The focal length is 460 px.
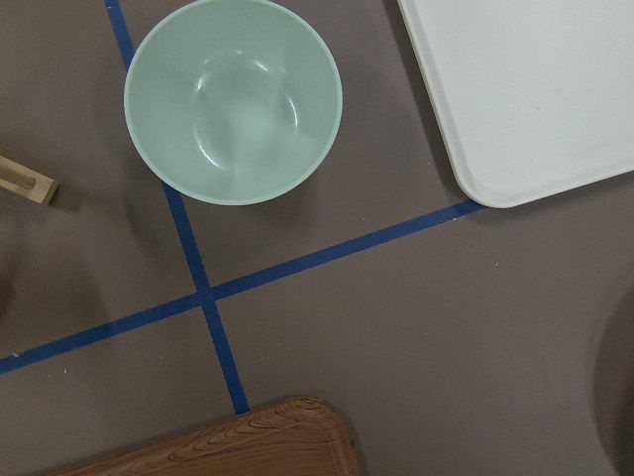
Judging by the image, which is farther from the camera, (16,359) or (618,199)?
(618,199)

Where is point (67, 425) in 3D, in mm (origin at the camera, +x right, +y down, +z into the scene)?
(-172, 128, 316)

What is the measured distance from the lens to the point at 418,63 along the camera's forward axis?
0.343 metres

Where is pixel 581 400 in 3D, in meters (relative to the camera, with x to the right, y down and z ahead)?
(0.192, 0.116, 0.332)

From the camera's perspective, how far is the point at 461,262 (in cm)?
33.7

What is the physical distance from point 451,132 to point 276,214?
0.464ft

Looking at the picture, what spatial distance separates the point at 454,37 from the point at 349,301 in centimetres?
21.4

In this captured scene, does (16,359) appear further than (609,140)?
No

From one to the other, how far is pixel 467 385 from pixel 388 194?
0.148 meters

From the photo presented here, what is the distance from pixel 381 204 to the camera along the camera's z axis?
0.338 m

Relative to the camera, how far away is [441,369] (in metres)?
0.330

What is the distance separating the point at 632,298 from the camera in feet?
1.115

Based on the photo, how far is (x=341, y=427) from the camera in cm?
31.5

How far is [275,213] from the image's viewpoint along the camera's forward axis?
33.4 centimetres

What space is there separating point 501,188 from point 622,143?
10.2 cm

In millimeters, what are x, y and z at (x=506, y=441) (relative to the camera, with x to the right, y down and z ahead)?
(135, 144, 328)

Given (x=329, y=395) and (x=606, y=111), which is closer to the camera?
(x=329, y=395)

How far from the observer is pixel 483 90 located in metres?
0.345

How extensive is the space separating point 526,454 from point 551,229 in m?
0.163

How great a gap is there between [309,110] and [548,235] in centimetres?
19.8

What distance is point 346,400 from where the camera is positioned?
0.326 meters
